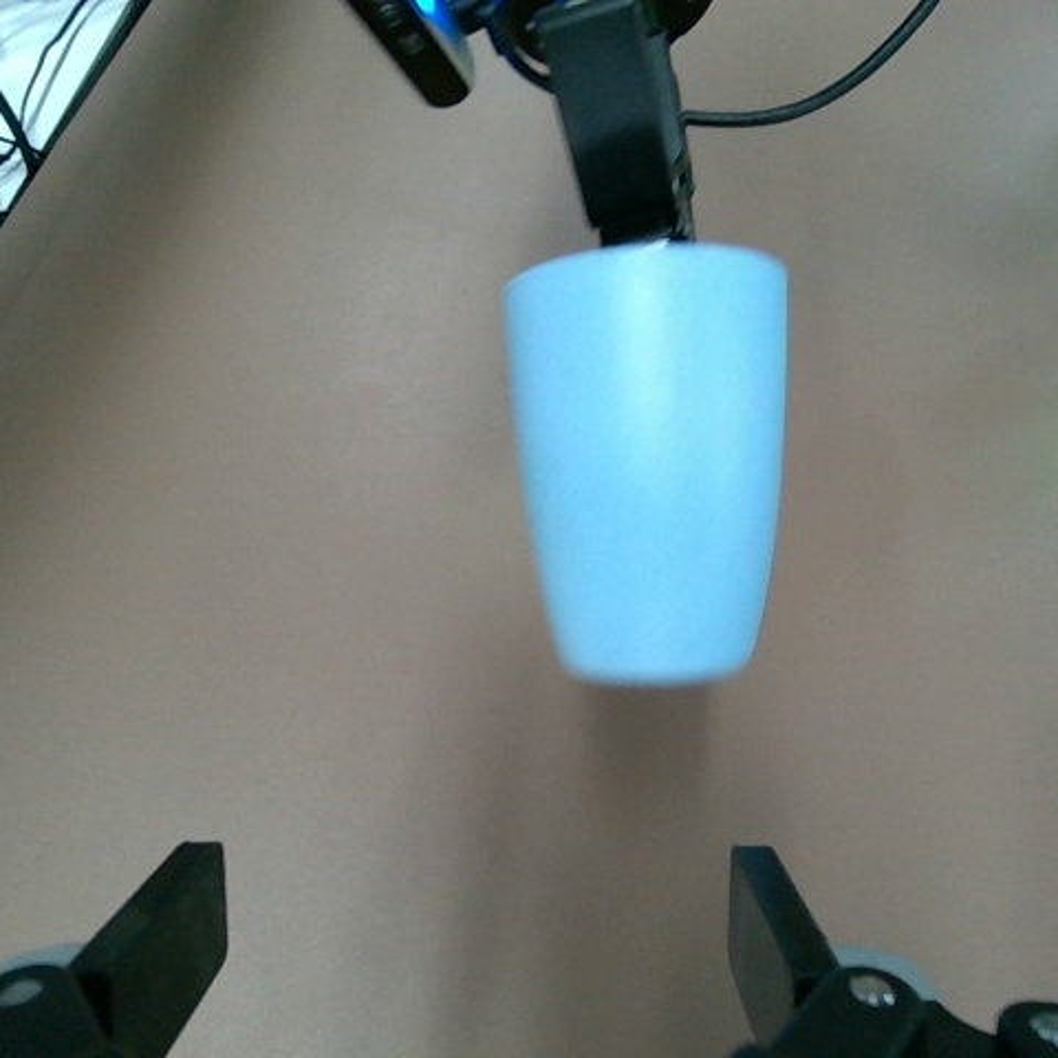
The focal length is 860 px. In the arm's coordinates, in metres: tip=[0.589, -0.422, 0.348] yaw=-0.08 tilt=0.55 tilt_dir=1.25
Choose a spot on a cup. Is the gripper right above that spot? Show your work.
Cup: at (651, 463)
Where the gripper would land: (431, 918)
Gap right in the image ~ 0.056 m
Gap up in the image ~ 0.123 m
Image right, in the arm's axes = (cos(yaw), sin(yaw)) = (cos(-0.08), sin(-0.08)) = (0.997, -0.080)
Image up, in the arm's axes = (-sin(yaw), cos(yaw)) = (0.080, 0.997)
Move = gap right * image right + gap up * image up = 0.056 * (0.997, -0.080) + 0.123 * (0.080, 0.997) = (0.066, 0.118) m
Goal = tip + move = (0.589, -0.422) + (0.066, 0.118) = (0.655, -0.304) m
Length of the move = sqrt(0.066**2 + 0.118**2) = 0.135 m
Lined up (within 0.02 m)? 0.135 >= 0.02, so no
